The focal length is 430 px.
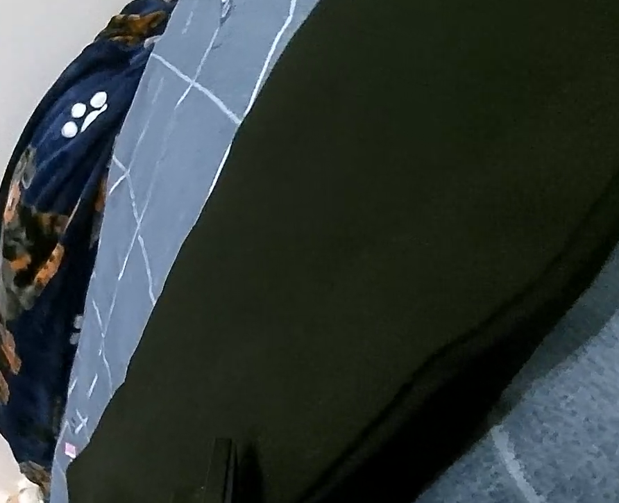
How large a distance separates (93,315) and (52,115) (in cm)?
28.4

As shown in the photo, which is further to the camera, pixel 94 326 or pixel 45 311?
pixel 45 311

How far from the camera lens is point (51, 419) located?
1.842ft

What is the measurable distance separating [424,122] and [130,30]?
0.55 meters

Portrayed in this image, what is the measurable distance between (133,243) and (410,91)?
288mm

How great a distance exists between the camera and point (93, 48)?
0.49 metres

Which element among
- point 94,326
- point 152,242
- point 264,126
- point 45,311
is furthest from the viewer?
point 45,311

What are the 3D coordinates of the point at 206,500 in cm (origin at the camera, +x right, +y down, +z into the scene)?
(-2.2, 5.4, 8.2)

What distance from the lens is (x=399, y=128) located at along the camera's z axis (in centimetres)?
10.4

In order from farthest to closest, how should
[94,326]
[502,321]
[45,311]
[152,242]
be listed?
[45,311]
[94,326]
[152,242]
[502,321]

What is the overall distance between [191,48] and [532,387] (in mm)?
344

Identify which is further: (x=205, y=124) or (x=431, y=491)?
(x=205, y=124)

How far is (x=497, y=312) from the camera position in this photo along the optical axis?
0.07 m

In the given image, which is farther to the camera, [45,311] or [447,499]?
[45,311]

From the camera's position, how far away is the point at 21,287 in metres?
0.47

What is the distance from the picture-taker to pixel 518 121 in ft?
0.25

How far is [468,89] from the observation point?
8.8 centimetres

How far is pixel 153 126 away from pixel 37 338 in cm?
34.7

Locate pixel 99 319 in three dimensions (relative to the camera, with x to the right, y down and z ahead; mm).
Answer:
(-212, 63, 398)

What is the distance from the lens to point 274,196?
0.472 feet

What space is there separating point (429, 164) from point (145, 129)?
1.222ft

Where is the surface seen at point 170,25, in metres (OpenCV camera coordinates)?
(-0.150, -0.275, 0.442)

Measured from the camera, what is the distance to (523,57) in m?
0.08
